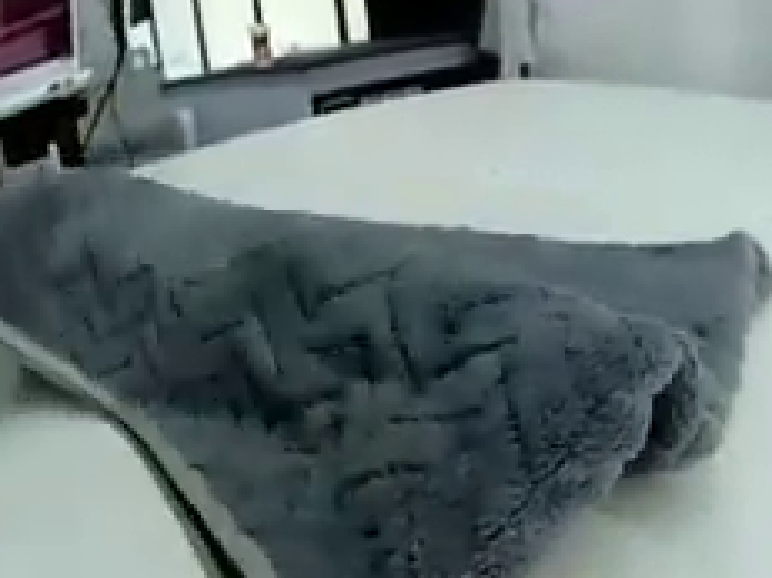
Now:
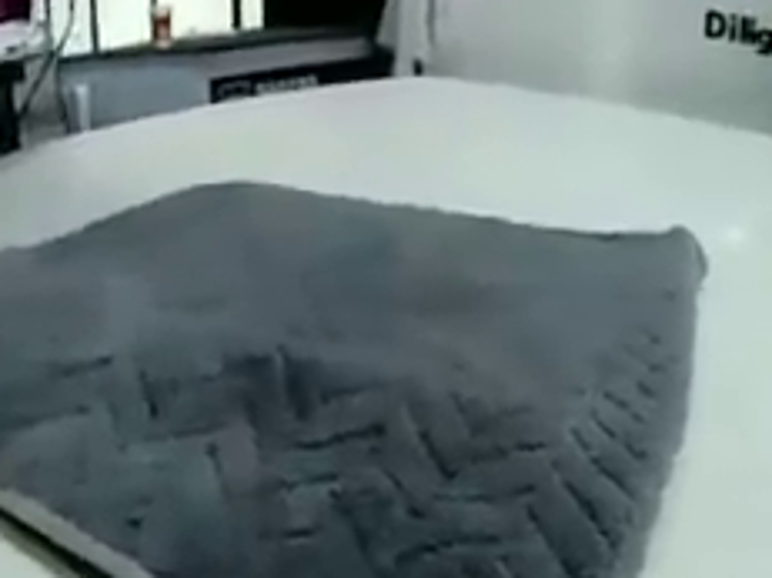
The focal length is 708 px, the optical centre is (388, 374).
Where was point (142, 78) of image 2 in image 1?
[241, 99]
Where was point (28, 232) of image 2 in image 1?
hidden
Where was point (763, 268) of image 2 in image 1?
out of view
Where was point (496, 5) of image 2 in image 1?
[597, 0]
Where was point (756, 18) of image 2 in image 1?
out of view
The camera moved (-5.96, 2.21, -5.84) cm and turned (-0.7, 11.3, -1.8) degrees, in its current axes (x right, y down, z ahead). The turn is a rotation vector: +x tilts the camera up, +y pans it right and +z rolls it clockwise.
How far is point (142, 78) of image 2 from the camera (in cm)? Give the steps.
Same point in image 1: (241, 99)
Lens distortion: too large to triangulate
Depth ≈ 238.2 cm
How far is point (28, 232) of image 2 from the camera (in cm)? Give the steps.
Same point in image 1: hidden, so can't triangulate
Depth ≈ 46.4 cm
